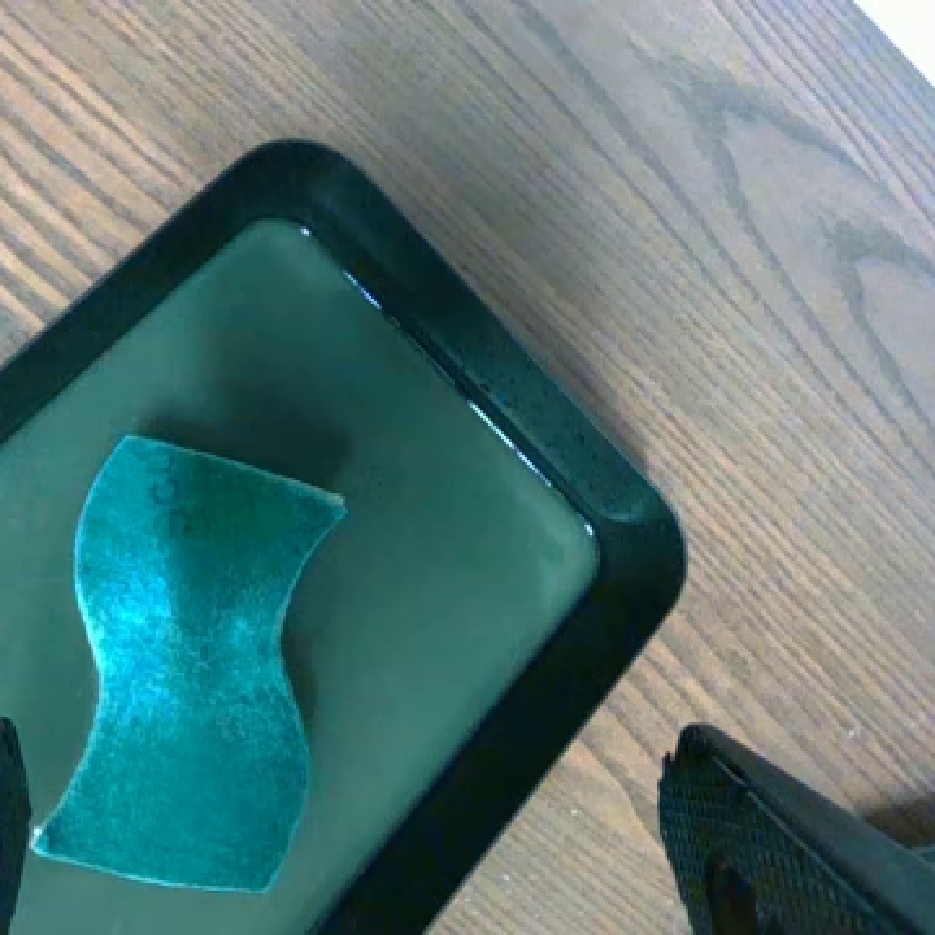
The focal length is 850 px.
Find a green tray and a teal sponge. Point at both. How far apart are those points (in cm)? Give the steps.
Green tray: at (551, 468), depth: about 28.8 cm
Teal sponge: at (190, 660), depth: about 22.7 cm
Difference in the image plane: about 12.3 cm
Depth difference = 28.8 - 22.7 = 6.1 cm
Total distance = sqrt(difference in the image plane^2 + depth difference^2) = sqrt(12.3^2 + 6.1^2) = 13.7 cm
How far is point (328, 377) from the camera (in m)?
0.278
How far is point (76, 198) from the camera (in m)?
0.264
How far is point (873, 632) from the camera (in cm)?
33.2
